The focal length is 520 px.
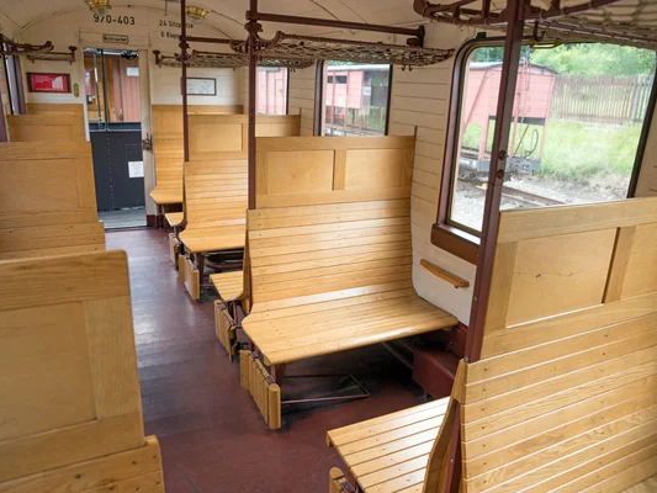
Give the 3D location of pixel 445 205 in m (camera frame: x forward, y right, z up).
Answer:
(4.21, 0.95, 0.34)

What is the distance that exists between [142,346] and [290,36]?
9.36 feet

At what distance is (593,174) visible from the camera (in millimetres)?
3232

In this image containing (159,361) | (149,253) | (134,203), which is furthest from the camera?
(134,203)

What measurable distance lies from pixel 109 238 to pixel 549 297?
6.97 m

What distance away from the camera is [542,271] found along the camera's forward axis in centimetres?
192

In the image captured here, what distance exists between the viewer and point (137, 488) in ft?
5.58

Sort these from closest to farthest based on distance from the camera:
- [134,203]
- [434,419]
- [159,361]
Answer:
[434,419]
[159,361]
[134,203]

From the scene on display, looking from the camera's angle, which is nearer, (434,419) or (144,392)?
(434,419)

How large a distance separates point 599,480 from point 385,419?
1050mm

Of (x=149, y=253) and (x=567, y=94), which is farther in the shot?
(x=149, y=253)

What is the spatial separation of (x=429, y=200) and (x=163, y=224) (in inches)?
207

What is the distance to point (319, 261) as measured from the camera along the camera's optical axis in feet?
13.6

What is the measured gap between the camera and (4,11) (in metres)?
5.47

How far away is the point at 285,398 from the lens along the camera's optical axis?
12.7ft

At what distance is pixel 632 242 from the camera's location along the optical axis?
7.05ft

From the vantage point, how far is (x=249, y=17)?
131 inches

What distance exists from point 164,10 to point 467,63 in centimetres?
544

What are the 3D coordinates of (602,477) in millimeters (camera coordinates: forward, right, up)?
(2360, 1244, -1051)

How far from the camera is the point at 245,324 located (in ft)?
12.3

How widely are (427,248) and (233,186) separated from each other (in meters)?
2.60

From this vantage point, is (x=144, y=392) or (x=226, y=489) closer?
(x=226, y=489)

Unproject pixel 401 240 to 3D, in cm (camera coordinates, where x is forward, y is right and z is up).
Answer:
(456, 64, 5)
